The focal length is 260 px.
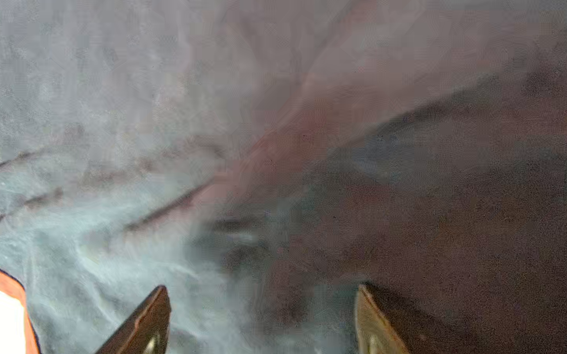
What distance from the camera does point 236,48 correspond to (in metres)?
0.104

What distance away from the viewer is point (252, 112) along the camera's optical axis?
0.106 metres

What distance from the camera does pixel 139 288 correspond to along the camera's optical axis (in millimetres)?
134

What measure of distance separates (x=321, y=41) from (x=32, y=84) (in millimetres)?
164

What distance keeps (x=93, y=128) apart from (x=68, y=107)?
21mm

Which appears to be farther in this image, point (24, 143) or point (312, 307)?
point (24, 143)

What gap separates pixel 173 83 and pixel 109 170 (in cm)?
5.5

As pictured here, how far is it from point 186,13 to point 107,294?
0.463ft

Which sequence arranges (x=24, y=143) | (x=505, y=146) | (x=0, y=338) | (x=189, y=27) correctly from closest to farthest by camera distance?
(x=505, y=146) < (x=189, y=27) < (x=24, y=143) < (x=0, y=338)

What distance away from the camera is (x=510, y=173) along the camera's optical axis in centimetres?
8.8

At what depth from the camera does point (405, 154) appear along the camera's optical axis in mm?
95

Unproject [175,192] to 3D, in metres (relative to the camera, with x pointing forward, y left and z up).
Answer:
(0.120, 0.051, -0.006)

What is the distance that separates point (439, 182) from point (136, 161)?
128mm

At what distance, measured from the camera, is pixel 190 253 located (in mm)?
119

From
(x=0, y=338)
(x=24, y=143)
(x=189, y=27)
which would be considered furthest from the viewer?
(x=0, y=338)

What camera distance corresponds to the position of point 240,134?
0.109m

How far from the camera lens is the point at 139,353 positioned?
2.87 inches

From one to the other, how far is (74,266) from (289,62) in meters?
0.157

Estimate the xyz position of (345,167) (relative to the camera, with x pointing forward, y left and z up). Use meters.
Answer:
(0.101, -0.023, 0.004)

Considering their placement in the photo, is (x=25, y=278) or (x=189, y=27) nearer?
(x=189, y=27)

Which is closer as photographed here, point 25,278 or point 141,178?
point 141,178

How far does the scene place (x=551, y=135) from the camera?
83 millimetres

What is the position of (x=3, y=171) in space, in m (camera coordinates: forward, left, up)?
(0.147, 0.174, 0.003)
